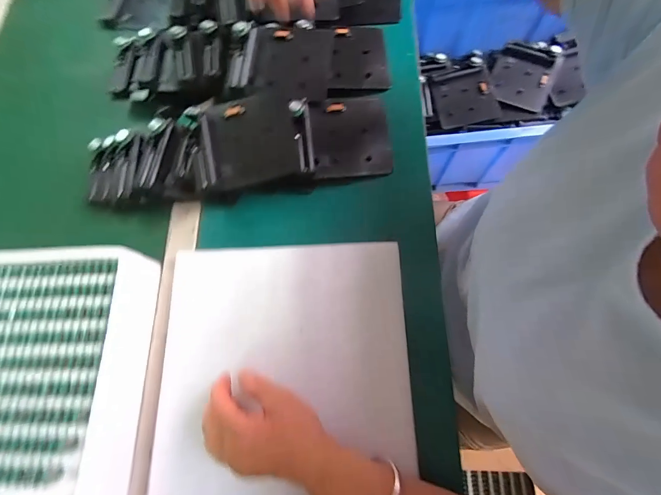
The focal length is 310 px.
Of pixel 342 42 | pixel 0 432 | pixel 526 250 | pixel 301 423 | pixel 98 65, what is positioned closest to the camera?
pixel 526 250

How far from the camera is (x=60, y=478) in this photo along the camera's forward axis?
29.4 centimetres

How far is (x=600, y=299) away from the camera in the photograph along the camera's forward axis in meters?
0.202

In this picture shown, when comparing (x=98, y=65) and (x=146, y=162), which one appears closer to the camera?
(x=146, y=162)

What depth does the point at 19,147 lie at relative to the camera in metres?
0.556

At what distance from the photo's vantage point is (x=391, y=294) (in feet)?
1.163

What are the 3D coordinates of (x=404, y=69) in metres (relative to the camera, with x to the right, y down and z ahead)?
(0.107, -0.258, 0.448)

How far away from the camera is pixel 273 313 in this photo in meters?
0.348

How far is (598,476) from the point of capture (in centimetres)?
18.3

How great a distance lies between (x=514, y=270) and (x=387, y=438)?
0.626 ft

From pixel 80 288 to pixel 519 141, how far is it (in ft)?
2.157

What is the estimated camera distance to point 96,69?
1.812ft

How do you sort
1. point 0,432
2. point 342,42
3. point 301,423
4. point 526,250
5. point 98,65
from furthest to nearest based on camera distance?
point 98,65, point 342,42, point 0,432, point 301,423, point 526,250

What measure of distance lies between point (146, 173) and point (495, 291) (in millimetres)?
422

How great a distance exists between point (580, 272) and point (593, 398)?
8.1 cm

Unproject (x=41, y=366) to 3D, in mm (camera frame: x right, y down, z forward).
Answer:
(-306, 127, 328)

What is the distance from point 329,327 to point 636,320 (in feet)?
0.812

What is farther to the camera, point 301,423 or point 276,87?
point 276,87

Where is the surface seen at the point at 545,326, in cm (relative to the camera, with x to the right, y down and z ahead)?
(15.8, 5.8, 22.7)

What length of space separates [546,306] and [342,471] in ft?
0.697

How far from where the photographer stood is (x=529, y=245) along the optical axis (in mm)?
247

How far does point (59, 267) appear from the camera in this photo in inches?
14.14

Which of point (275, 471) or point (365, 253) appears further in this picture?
point (365, 253)
